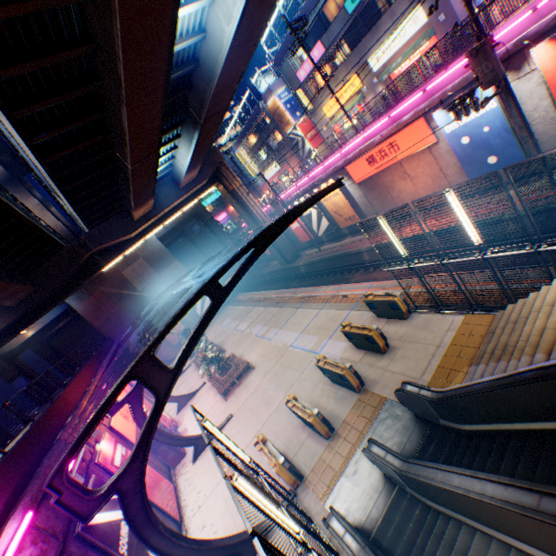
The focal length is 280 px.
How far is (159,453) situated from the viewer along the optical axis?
1507cm

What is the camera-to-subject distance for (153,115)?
1257 centimetres

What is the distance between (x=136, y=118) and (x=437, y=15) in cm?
2334

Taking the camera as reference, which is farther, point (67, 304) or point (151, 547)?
point (67, 304)

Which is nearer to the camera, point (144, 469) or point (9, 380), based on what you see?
point (144, 469)

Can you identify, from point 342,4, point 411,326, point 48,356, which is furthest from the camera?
point 48,356

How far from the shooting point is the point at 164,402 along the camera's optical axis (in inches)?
304

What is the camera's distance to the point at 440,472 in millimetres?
5148

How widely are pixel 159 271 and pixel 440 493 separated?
35985 mm

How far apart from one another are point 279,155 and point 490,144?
36142mm

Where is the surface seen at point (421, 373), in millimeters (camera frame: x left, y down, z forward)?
(-5010, 3315, 9688)

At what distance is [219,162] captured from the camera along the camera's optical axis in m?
29.7

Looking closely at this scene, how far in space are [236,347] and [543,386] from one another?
21.2 m

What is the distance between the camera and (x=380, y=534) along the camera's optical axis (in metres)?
6.88

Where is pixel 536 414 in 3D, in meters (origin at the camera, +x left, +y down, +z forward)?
(-4.55, 2.41, 4.89)

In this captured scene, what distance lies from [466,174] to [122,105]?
17387 mm

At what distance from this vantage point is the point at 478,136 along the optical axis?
14.1 m

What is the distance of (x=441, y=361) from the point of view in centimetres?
951

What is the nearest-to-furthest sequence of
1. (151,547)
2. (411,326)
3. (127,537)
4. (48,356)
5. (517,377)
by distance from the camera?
(517,377) → (151,547) → (127,537) → (411,326) → (48,356)

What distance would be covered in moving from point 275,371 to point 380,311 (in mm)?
7054

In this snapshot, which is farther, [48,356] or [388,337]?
[48,356]

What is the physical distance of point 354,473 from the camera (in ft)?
27.9

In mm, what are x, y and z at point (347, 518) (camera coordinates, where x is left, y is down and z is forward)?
(-1904, 6622, 7664)
